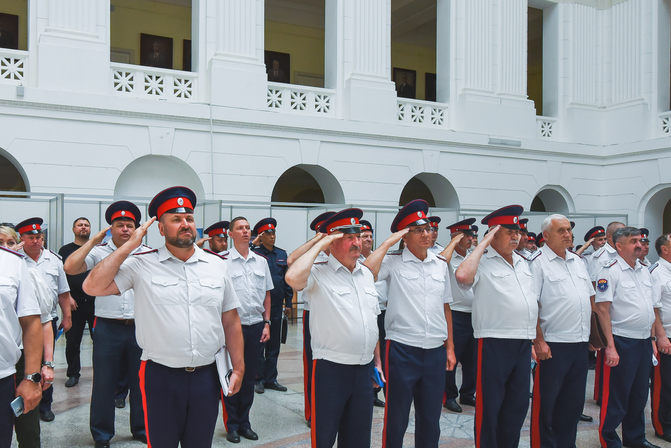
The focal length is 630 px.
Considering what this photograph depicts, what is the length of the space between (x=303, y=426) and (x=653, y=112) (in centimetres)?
1516

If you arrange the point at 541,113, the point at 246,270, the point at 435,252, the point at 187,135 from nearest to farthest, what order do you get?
the point at 435,252 < the point at 246,270 < the point at 187,135 < the point at 541,113

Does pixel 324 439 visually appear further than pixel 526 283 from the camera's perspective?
No

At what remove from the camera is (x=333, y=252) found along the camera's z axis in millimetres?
4067

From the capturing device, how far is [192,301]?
11.2 ft

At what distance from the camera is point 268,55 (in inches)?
794

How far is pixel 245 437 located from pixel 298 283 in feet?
8.10

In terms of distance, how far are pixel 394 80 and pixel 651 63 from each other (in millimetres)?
8110

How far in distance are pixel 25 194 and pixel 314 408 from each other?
797cm

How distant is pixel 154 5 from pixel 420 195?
9.59m

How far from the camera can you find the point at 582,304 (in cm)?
504

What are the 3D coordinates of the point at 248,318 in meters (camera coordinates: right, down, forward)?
(-0.88, 0.95, 6.26)

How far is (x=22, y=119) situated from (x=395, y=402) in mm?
9833

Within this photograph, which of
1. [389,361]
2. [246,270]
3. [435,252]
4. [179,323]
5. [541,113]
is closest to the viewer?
[179,323]

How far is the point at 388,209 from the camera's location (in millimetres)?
14246

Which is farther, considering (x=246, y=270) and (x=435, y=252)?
(x=246, y=270)

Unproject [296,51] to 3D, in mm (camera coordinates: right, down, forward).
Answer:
(-1336, -5626, 20923)

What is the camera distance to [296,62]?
20.9m

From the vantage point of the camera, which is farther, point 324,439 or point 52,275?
point 52,275

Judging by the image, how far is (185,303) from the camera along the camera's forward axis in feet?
11.1

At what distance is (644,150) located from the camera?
17463 millimetres

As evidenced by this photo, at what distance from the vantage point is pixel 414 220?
4378 millimetres

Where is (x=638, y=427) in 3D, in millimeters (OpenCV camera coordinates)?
(2538, 1732, 5528)
